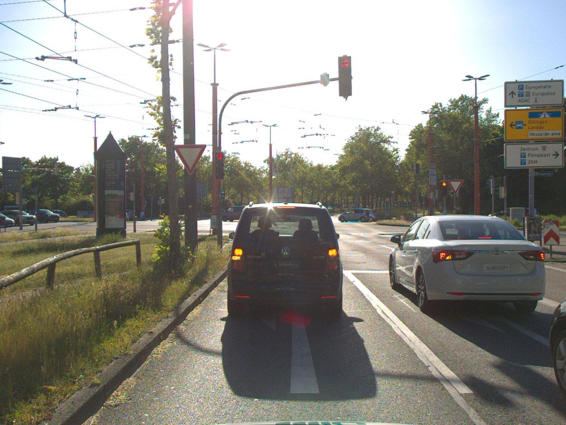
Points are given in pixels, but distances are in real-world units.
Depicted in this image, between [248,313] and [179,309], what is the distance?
995 millimetres

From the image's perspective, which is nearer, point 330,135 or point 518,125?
point 518,125

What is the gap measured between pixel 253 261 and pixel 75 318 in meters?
2.50

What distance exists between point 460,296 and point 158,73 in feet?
26.0

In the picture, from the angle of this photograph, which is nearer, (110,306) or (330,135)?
(110,306)

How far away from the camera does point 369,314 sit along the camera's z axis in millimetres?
8653

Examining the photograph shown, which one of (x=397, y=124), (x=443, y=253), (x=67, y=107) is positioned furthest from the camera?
(x=397, y=124)

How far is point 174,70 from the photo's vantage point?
40.5ft

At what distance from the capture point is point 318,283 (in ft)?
26.1

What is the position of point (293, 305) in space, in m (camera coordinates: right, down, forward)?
(0.16, 1.41, 9.09)

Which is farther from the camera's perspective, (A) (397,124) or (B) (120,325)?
(A) (397,124)

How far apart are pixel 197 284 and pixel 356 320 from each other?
368cm

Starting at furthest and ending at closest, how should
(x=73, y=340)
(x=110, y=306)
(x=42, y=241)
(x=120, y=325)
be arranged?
(x=42, y=241)
(x=110, y=306)
(x=120, y=325)
(x=73, y=340)

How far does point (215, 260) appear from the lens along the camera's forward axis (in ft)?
46.3

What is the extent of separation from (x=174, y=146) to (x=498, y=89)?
1494cm

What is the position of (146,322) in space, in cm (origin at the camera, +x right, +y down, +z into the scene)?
(-169, 130, 712)

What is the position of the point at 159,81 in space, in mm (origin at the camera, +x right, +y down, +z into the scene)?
(-2693, -2710, 12452)

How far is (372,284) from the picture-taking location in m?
12.0

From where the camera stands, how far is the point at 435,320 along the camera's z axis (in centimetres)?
817

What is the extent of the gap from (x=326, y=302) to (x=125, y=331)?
10.4 feet

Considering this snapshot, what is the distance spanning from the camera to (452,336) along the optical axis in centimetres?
710

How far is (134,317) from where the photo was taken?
735 cm

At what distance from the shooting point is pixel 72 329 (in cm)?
617
